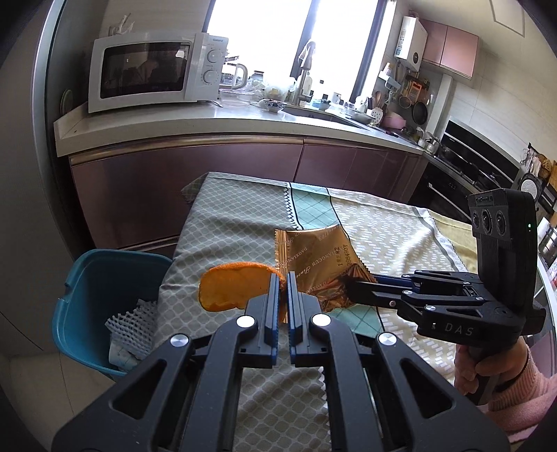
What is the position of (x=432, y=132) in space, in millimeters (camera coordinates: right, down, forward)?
(1532, -933, 1617)

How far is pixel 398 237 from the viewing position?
39.6cm

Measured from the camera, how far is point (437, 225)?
0.498 metres

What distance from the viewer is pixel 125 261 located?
0.272 m

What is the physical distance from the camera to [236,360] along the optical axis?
62 millimetres

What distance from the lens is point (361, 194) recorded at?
481mm

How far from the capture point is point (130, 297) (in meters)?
0.308

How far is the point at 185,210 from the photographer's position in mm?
602

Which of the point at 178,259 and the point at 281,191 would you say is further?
the point at 281,191

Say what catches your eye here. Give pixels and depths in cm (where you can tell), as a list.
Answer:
- blue plastic bin (94, 278)
- curved orange peel (233, 290): 14.6 cm
- patterned-cloth counter (383, 226): 41.2 cm

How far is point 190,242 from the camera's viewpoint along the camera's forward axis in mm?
258

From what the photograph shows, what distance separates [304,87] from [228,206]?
111.6 cm

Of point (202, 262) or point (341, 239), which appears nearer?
point (341, 239)

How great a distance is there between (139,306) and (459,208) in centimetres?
198.6

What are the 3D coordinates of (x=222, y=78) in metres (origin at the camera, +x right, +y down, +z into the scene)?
(-0.273, -0.688, 0.805)

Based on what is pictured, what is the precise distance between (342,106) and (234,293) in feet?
5.250

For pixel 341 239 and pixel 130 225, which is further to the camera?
pixel 130 225

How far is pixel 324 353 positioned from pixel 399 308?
9.8cm
